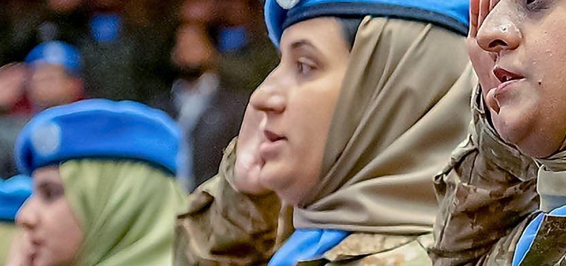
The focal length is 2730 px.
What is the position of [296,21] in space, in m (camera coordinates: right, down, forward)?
(0.02, -0.18, 4.48)

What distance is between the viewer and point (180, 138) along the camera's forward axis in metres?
6.44

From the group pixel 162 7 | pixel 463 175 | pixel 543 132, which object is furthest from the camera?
pixel 162 7

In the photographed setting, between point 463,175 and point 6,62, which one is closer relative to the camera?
point 463,175

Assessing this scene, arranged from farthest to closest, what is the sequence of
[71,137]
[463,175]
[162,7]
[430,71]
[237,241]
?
1. [162,7]
2. [71,137]
3. [237,241]
4. [430,71]
5. [463,175]

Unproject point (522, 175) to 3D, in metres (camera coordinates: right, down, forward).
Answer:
(0.30, 0.05, 3.43)

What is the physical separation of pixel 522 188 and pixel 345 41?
3.01ft

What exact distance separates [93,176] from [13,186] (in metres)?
1.80

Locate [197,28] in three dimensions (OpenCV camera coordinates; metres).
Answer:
(-0.30, -0.36, 9.45)

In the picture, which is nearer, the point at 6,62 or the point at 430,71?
the point at 430,71

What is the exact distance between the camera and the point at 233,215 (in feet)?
16.7

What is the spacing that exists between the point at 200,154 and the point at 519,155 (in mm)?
4983

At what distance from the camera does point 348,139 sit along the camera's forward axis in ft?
14.2

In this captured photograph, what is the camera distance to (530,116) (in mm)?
3035

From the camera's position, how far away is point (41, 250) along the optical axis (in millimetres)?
5832

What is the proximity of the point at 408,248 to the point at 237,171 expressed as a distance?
0.54m

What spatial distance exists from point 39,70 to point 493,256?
6285 millimetres

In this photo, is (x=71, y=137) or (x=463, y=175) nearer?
(x=463, y=175)

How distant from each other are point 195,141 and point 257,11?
744mm

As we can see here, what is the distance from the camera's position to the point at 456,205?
11.7ft

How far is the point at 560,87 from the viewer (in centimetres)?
302

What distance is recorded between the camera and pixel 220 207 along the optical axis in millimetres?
5121

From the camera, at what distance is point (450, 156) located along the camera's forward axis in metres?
3.85
